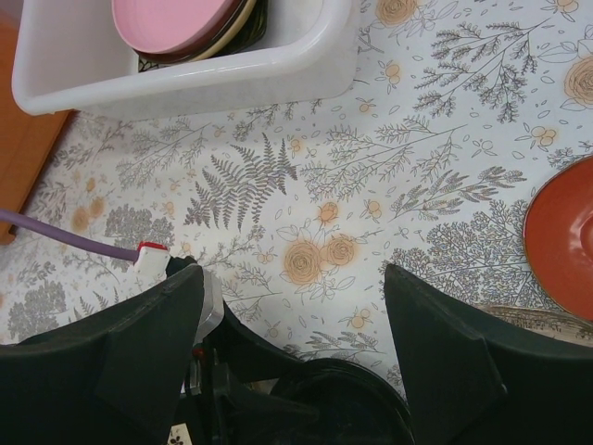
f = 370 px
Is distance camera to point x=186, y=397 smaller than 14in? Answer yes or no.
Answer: Yes
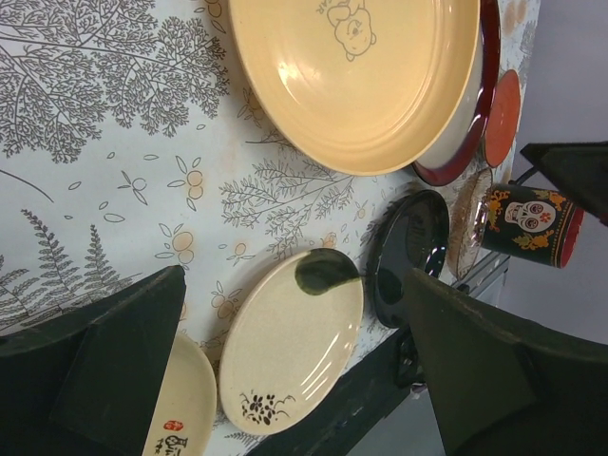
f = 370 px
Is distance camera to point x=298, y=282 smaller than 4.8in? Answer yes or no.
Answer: No
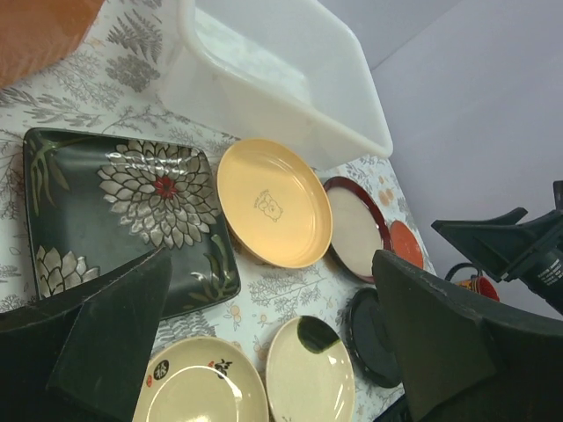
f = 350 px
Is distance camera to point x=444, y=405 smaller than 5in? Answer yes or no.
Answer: Yes
